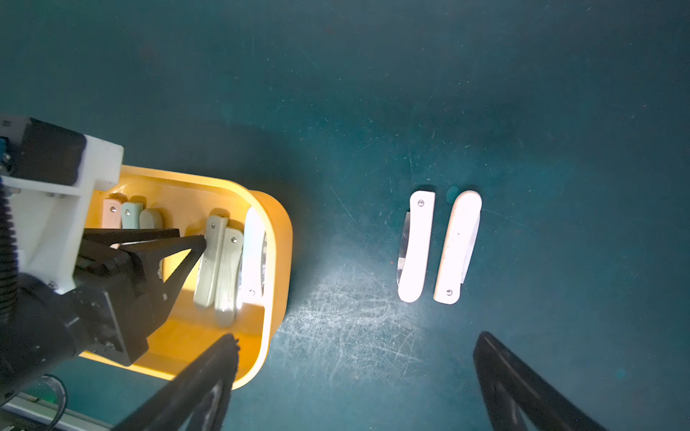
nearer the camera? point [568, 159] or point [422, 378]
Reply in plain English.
Looking at point [568, 159] and point [422, 378], what sits nearer the lens is point [568, 159].
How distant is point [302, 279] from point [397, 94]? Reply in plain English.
The Euclidean distance from point [397, 94] to point [302, 279] measures 19.5 centimeters.
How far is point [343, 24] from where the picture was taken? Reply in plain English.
Seen from the camera, point [343, 24] lies at a depth of 23.0 centimeters.
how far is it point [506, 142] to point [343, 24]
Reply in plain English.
The estimated distance from point [343, 24] to point [506, 142] is 18.3 centimeters.
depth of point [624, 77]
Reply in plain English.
The picture puts point [624, 77] at a depth of 20.0 centimeters.
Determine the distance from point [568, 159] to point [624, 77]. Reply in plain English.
The estimated distance from point [624, 77] to point [568, 159] is 7.3 centimeters.
